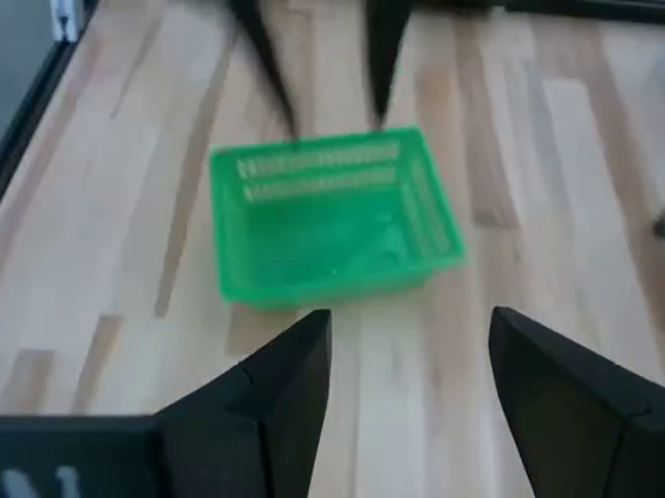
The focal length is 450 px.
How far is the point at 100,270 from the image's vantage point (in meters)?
0.34

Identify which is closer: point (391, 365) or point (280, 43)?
point (391, 365)

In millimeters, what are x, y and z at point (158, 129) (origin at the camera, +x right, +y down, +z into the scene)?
(-151, -105, 404)

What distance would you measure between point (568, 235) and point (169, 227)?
0.32 meters

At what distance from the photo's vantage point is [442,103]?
42.9 centimetres

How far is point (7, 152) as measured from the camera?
1.270 ft

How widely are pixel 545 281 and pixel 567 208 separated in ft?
0.26

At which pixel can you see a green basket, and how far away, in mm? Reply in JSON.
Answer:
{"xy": [330, 215], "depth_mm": 362}

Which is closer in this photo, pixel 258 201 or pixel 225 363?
pixel 225 363

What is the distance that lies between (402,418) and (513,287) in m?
0.13

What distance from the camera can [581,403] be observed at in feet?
0.21

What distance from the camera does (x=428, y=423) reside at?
0.933 ft

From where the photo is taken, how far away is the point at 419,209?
0.34 m

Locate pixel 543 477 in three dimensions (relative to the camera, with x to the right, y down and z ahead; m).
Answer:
(0.038, 0.041, 0.078)

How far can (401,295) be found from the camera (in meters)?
0.33

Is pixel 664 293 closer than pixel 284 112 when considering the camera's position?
No

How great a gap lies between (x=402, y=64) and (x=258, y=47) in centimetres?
30.5

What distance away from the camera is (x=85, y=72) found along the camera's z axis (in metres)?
0.44
